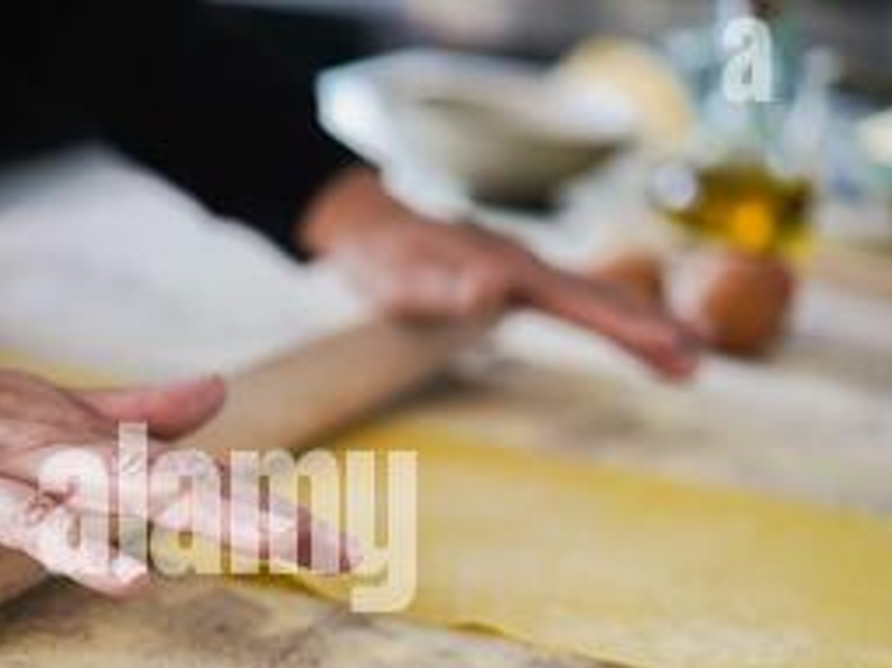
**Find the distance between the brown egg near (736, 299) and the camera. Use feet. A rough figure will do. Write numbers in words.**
Five feet

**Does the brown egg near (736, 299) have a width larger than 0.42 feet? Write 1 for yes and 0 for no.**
0

